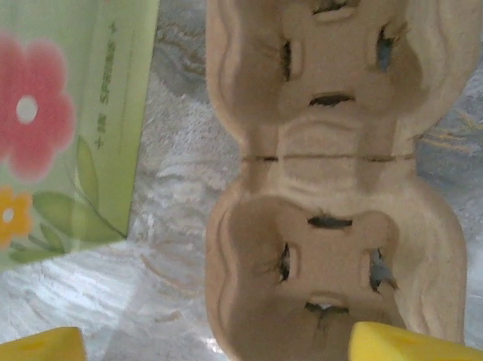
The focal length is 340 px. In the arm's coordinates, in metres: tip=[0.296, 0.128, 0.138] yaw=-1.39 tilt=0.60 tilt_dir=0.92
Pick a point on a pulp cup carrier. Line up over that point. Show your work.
Pulp cup carrier: at (327, 246)
Spot straight below the gripper: (298, 271)
Offset right in the picture: about 0.016 m
Offset up in the picture: about 0.014 m
Picture right, in the arm's axes = (cos(yaw), sin(yaw)) = (cos(-1.39), sin(-1.39)) = (0.180, -0.984)
Picture up, in the arm's axes = (-sin(yaw), cos(yaw)) = (0.984, 0.180)
Move = offset right * picture right + offset up * picture up = 0.016 * (0.180, -0.984) + 0.014 * (0.984, 0.180) = (0.017, -0.013) m
Target = tip + move = (0.296, 0.128) + (0.017, -0.013) = (0.313, 0.115) m
Distance to move = sqrt(0.017^2 + (-0.013)^2) = 0.021 m
Already lined up (within 0.02 m)? 0.021 >= 0.02, so no
